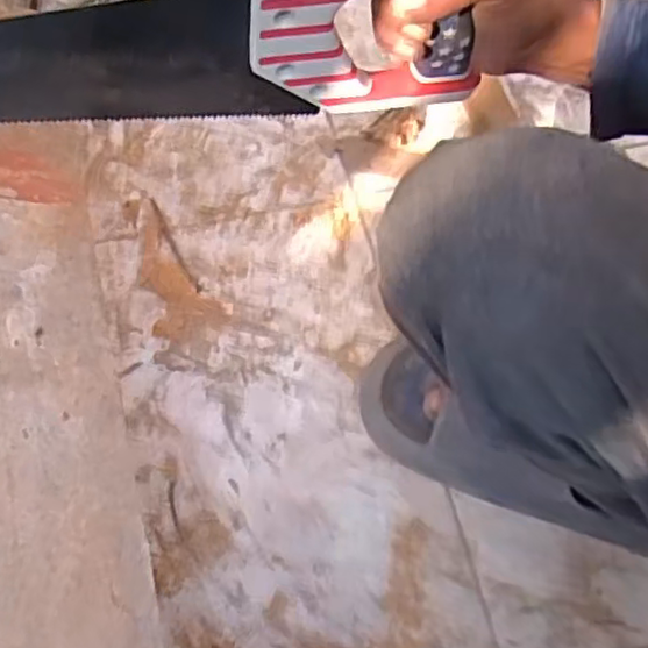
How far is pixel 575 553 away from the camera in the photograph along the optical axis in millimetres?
667

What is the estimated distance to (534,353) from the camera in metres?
0.322

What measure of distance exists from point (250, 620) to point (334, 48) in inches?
17.01

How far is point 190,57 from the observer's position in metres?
0.414

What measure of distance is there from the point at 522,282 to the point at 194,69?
0.759ft

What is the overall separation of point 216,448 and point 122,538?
0.574 ft

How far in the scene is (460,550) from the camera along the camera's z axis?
2.151 feet

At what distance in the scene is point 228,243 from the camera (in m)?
0.690

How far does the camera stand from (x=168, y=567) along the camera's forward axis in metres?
0.605

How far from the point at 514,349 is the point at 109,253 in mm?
445

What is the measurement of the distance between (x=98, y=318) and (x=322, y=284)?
0.249m

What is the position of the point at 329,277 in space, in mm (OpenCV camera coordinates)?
(1, -46, 696)

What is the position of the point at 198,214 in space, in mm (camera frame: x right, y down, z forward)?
(-120, -105, 690)

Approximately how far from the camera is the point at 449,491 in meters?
0.658

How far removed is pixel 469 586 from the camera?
650 mm

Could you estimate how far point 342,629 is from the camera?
24.64 inches

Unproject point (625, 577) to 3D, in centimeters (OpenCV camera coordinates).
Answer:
(22.1, 18.6, 67.2)

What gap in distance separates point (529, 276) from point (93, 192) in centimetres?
49.0
